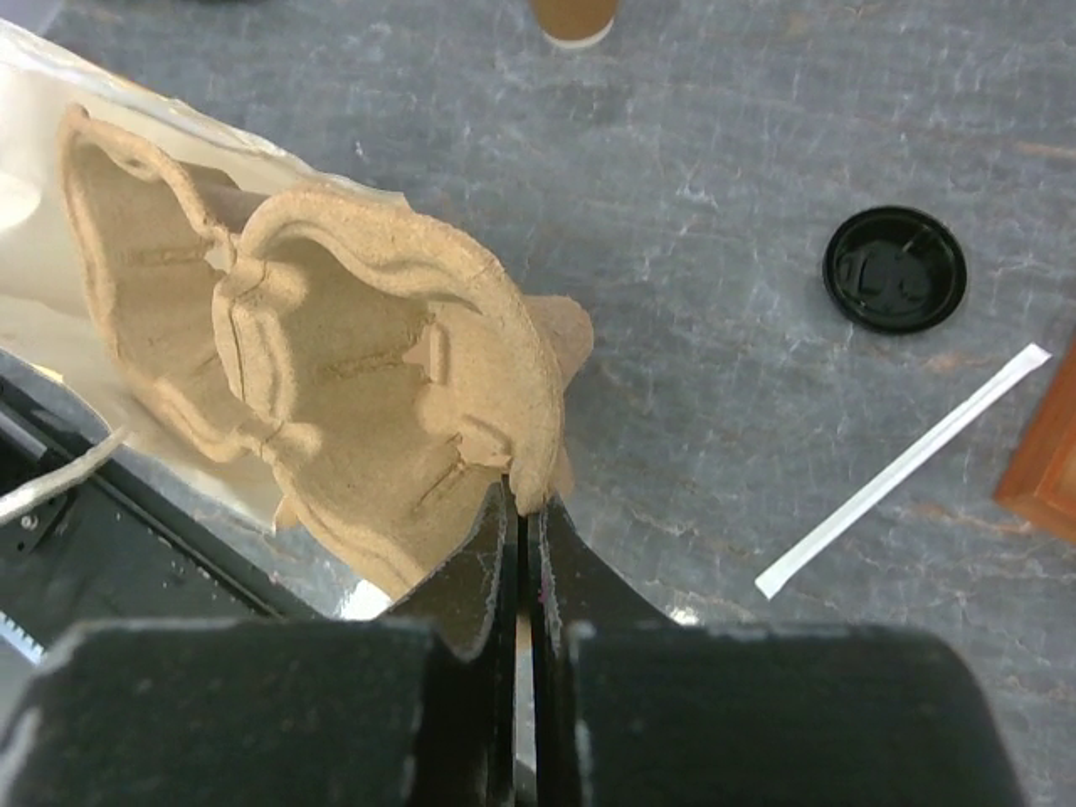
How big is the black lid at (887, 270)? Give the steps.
Real span ≈ 8.9 cm
Edge pixels: (824, 270), (965, 270)
Span in pixels = 965 - 824 = 141 px
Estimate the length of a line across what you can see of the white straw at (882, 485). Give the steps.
Real span ≈ 24.1 cm
Edge pixels: (762, 589), (1041, 349)
Span in pixels = sqrt((1041 - 762)^2 + (589 - 349)^2) = 368 px
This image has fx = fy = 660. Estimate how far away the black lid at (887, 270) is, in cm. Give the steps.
Depth = focal length * real span / span in pixels = 660 * 8.9 / 141 = 41.7 cm
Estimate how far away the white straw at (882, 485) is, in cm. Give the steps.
Depth = focal length * real span / span in pixels = 660 * 24.1 / 368 = 43.2 cm
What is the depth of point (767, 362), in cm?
45.2
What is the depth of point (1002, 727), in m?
0.386
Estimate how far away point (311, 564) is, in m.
0.474
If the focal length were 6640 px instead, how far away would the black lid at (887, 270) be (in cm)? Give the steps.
Depth = focal length * real span / span in pixels = 6640 * 8.9 / 141 = 419.1 cm
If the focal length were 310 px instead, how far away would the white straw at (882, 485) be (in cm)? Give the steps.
Depth = focal length * real span / span in pixels = 310 * 24.1 / 368 = 20.3 cm
